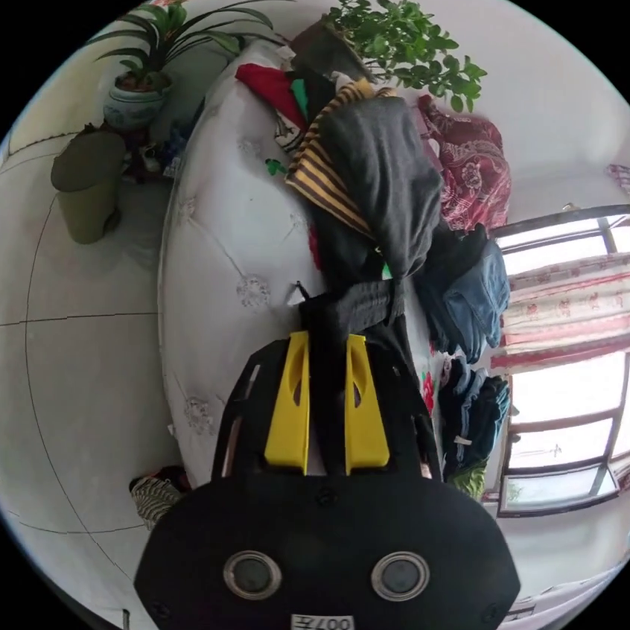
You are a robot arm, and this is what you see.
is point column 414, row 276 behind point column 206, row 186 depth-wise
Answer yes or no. Yes.
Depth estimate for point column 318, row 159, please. About 24.0 cm.
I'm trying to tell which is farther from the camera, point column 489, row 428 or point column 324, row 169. Point column 489, row 428.
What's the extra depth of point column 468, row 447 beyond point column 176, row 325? About 45.5 cm.
